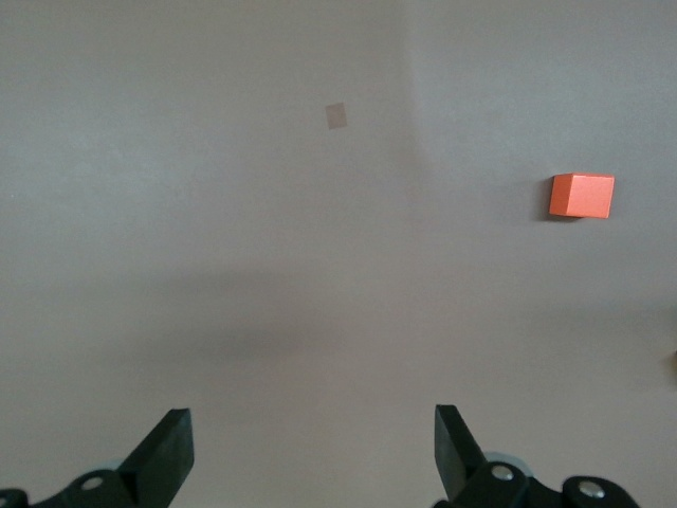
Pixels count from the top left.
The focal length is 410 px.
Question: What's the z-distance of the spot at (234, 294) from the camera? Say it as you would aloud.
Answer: Five hundred sixty-one millimetres

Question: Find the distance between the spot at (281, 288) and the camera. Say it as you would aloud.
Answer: Five hundred fifty-five millimetres

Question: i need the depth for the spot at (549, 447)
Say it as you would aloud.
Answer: Five hundred sixty-six millimetres

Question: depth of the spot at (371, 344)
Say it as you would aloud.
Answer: Five hundred fifty-nine millimetres

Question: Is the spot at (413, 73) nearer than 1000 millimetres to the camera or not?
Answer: Yep

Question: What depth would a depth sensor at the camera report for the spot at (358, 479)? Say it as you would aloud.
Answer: Five hundred ninety-three millimetres

